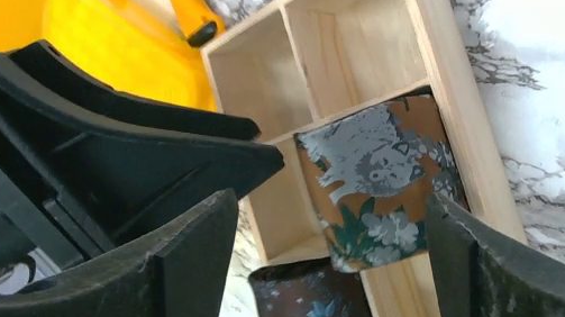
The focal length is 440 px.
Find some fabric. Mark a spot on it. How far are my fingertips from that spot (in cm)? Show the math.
Where the fingertips would meet: at (328, 202), depth ≈ 14.9 cm
Fabric: at (373, 164), depth ≈ 19.0 cm
Ahead = object depth - fingertip depth = 19.0 - 14.9 = 4.1 cm
Right of the fingertips ≈ 1.8 cm
Down from the fingertips ≈ -1.1 cm
Distance = sqrt(ahead^2 + right^2 + down^2) = sqrt(4.1^2 + 1.8^2 + (-1.1)^2) = 4.6 cm
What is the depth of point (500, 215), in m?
0.22
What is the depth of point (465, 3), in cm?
25.3
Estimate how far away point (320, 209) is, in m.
0.20
